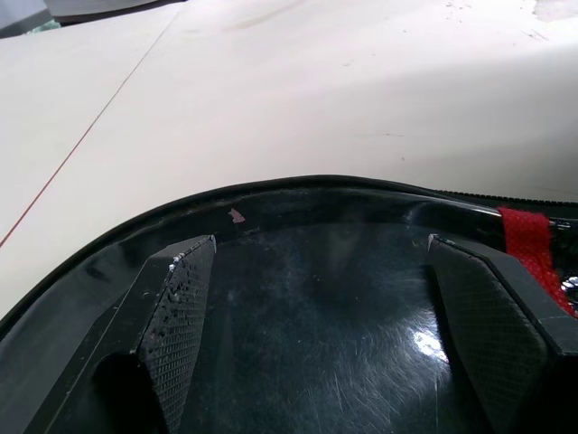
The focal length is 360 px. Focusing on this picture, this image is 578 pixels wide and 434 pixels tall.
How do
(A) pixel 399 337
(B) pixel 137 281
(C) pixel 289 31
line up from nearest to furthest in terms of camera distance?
(B) pixel 137 281 < (A) pixel 399 337 < (C) pixel 289 31

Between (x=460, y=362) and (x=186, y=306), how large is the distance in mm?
67

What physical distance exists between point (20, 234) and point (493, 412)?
0.19 m

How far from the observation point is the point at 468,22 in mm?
257

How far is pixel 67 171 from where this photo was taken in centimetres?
20.0

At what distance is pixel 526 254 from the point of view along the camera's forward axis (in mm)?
96

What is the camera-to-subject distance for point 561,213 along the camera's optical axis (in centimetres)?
10.0

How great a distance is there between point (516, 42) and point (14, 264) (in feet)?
0.98

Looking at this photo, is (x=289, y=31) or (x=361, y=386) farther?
(x=289, y=31)

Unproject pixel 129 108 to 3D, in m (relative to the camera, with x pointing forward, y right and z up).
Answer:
(0.248, -0.110, 0.078)

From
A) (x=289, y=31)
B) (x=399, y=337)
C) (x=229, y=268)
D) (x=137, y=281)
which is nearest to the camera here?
(x=137, y=281)

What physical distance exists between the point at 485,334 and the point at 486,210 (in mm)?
44

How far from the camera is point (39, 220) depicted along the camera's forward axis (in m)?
0.17

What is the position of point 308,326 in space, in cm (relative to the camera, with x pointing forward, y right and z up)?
(10.0, 0.6, -3.0)

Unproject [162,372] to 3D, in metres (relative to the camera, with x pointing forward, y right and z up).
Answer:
(0.063, -0.022, -0.027)

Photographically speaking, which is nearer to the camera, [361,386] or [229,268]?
[361,386]

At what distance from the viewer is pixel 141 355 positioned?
0.06 m

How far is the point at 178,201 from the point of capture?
0.13 m

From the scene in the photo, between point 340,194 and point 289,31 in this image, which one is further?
point 289,31

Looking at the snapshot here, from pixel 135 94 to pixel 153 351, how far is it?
0.25 m

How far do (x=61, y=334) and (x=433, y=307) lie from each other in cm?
11.0

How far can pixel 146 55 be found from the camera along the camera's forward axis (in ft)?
1.09

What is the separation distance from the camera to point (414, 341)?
9.2 cm
